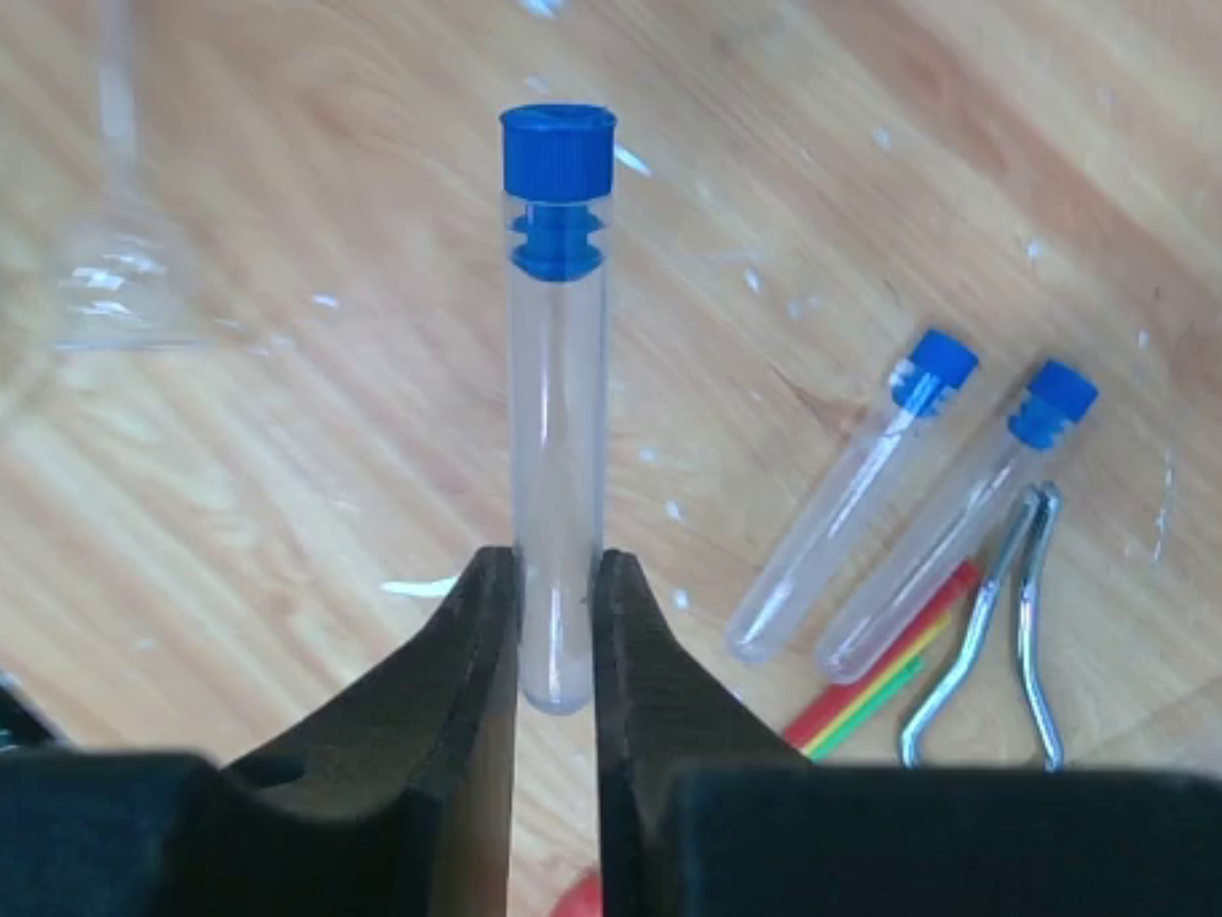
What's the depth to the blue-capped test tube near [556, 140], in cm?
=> about 11.2 centimetres
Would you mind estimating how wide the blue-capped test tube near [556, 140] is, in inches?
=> about 0.5 inches
